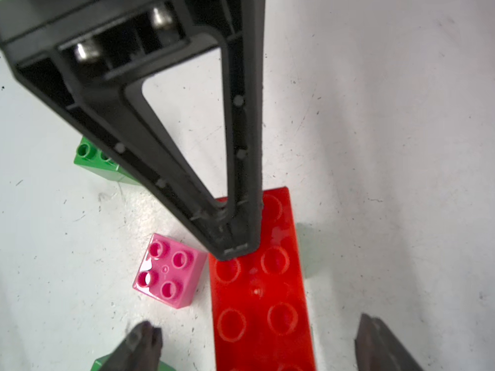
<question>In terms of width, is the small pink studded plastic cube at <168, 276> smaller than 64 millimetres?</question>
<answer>Yes</answer>
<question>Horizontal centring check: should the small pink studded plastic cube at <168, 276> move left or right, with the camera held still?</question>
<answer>Right</answer>
